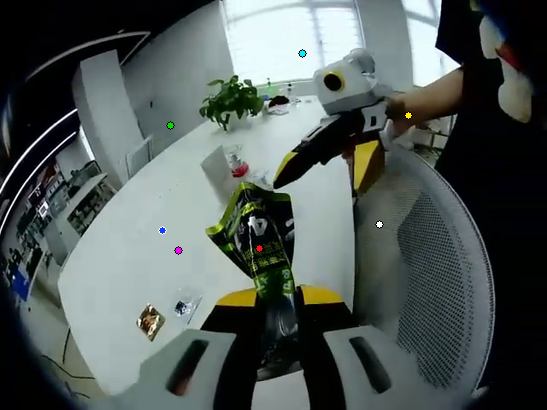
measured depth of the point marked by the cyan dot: 172.7 cm
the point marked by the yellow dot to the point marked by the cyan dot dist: 240.1 cm
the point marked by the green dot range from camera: 263.0 cm
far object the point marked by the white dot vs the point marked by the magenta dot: the point marked by the magenta dot
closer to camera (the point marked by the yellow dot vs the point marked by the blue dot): the point marked by the yellow dot
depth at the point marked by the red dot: 11.2 cm
